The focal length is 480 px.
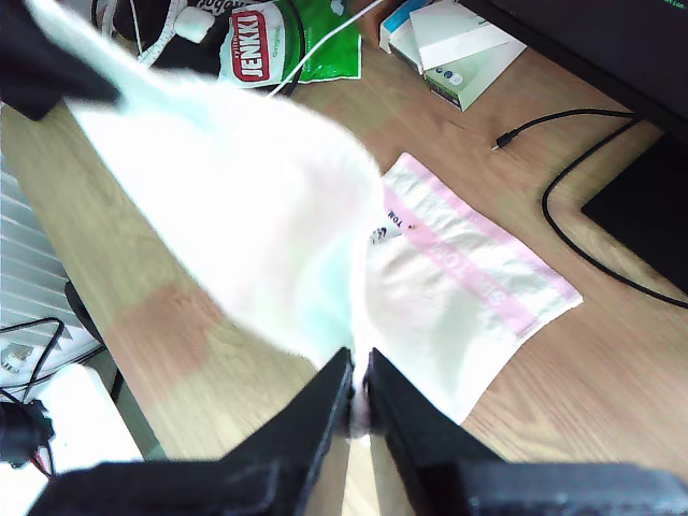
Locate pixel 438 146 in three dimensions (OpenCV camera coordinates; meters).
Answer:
(0.091, -0.119, 0.508)

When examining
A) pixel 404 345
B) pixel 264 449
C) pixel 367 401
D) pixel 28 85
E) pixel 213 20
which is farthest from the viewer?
pixel 213 20

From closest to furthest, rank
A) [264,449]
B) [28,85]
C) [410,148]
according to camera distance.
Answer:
[264,449]
[28,85]
[410,148]

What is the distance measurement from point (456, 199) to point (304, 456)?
428 mm

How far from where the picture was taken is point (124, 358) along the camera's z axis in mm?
547

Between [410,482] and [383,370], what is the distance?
0.122 feet

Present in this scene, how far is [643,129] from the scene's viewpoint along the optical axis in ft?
1.454

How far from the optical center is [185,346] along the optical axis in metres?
0.526

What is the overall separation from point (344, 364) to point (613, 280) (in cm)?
36.7

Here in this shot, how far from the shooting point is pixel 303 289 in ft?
0.526

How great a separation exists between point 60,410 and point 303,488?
0.585 metres

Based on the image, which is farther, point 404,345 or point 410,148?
point 410,148

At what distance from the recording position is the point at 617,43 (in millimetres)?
325

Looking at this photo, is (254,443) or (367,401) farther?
(367,401)

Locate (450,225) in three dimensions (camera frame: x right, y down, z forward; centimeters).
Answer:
(9.7, -3.5, 47.3)

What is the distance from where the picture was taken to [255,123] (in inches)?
6.73

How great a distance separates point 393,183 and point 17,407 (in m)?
0.464

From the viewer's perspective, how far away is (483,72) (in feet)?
1.608

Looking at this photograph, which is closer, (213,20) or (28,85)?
(28,85)

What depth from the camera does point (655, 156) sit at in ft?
1.390

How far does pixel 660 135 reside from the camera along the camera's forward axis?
0.436 meters

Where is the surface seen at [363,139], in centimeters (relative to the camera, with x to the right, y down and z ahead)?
(1.4, -13.5, 54.2)

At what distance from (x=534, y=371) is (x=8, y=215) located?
0.788 meters
